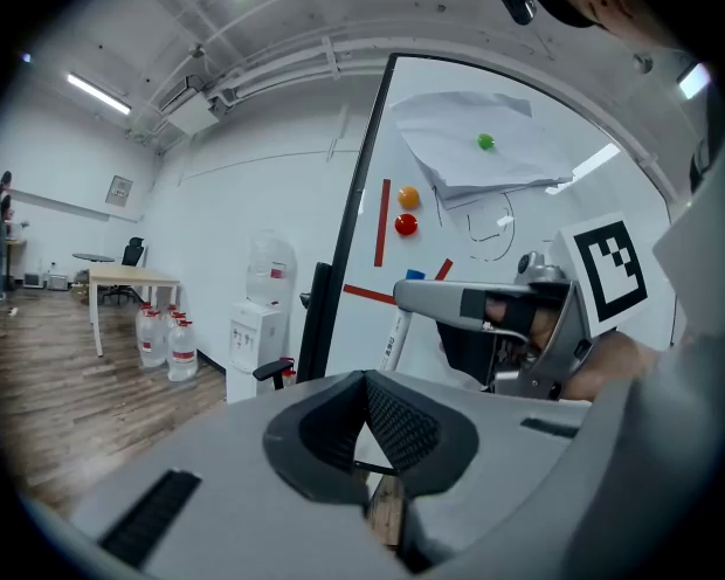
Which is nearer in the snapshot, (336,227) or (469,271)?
(469,271)

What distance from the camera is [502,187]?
0.20 m

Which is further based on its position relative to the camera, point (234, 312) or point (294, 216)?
point (294, 216)

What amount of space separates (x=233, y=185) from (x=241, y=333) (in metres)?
1.53

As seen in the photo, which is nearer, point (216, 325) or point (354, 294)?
point (354, 294)

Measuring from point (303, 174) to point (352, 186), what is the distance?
1.35 m

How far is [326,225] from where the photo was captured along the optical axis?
1.18 metres

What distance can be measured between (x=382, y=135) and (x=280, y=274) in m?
1.06

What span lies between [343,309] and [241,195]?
6.080ft

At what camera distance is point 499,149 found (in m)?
0.20

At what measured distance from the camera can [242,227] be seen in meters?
1.34

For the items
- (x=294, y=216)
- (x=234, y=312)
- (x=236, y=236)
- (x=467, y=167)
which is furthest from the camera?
(x=236, y=236)

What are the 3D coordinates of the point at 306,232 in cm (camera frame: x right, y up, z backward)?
(-40.2, 42.0, -120.9)

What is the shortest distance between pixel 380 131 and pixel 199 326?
226.2 centimetres

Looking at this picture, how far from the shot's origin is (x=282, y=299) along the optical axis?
1.15m

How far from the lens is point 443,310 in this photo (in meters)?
0.12

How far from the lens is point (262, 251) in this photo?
3.429 feet

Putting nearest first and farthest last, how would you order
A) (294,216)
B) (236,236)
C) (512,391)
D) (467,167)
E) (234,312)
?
(512,391), (467,167), (234,312), (294,216), (236,236)

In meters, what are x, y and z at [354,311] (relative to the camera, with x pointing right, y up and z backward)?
(-0.010, -0.029, -0.237)

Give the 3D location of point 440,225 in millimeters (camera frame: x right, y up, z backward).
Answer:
(104, 87, -217)

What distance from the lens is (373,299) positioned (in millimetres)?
232

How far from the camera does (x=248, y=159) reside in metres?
1.39

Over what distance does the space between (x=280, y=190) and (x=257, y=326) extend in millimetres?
1109
